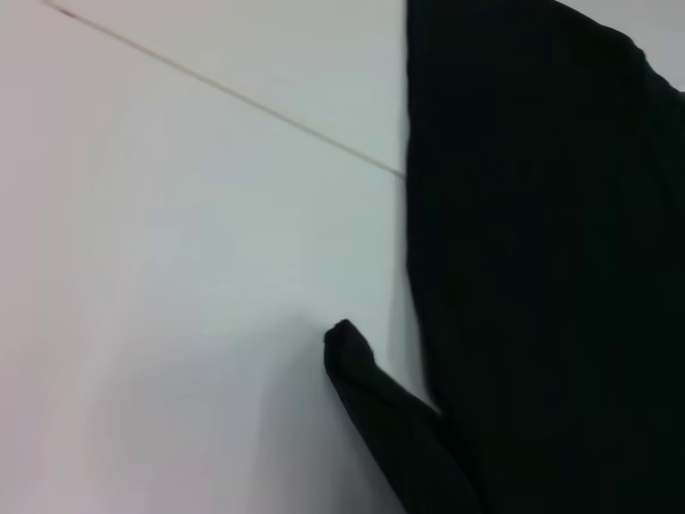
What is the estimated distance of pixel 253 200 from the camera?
0.977 feet

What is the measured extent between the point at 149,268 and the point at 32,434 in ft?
0.243

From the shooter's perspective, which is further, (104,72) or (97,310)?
(104,72)

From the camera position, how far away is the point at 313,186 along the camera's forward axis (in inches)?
12.74

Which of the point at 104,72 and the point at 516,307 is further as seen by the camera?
the point at 516,307

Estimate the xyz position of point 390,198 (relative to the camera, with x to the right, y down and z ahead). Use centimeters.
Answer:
(3.0, -3.3, 35.1)

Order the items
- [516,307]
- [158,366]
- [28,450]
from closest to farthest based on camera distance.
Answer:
[28,450]
[158,366]
[516,307]

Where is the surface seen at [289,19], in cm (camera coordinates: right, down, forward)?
(-2.6, -13.9, 38.0)

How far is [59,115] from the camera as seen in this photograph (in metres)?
0.266

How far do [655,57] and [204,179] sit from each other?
0.558 meters

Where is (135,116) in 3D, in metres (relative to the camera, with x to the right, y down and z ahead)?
(-0.087, -0.063, 0.286)

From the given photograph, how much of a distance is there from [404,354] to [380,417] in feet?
0.158

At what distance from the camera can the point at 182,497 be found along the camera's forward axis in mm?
219

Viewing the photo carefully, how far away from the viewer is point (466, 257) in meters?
0.350

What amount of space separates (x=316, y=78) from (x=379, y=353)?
6.46 inches

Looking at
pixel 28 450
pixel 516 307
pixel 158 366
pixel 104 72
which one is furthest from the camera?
pixel 516 307

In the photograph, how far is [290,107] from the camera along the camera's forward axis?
13.51 inches

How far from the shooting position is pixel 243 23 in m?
0.356

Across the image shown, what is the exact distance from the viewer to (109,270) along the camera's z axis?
24.5 cm

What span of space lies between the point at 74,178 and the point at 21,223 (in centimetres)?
2.9

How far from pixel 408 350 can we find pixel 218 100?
15.1 centimetres

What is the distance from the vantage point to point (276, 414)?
25.3 centimetres

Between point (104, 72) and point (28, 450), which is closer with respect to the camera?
point (28, 450)
